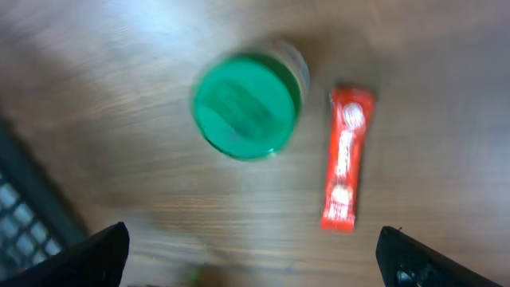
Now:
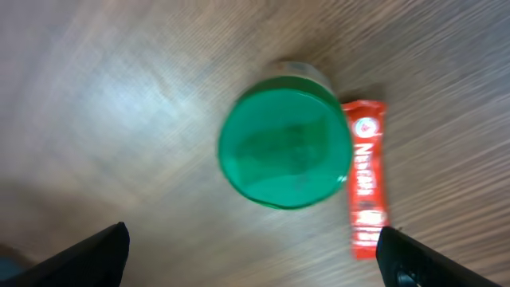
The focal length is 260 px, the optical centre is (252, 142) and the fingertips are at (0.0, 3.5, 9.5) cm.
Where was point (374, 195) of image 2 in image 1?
[348, 175]
